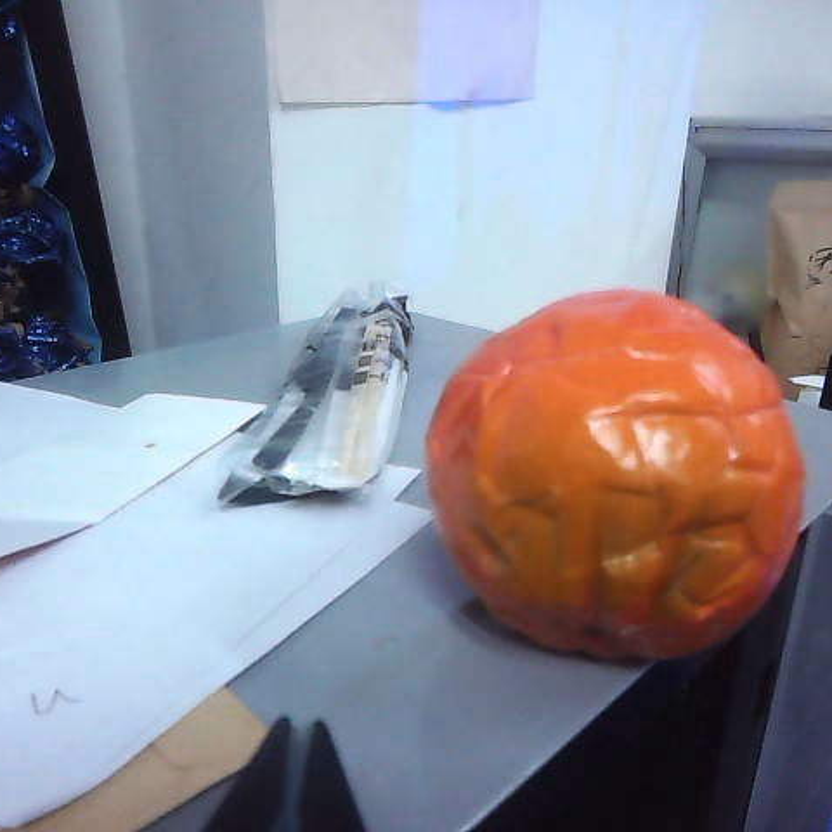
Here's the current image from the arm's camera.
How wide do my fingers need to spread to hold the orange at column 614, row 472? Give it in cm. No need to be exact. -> Maybe 7 cm.
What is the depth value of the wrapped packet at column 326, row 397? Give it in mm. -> I'd estimate 297 mm.
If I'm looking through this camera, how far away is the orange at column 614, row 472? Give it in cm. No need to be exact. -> I'd say 14 cm.
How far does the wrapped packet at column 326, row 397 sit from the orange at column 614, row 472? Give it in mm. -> I get 173 mm.
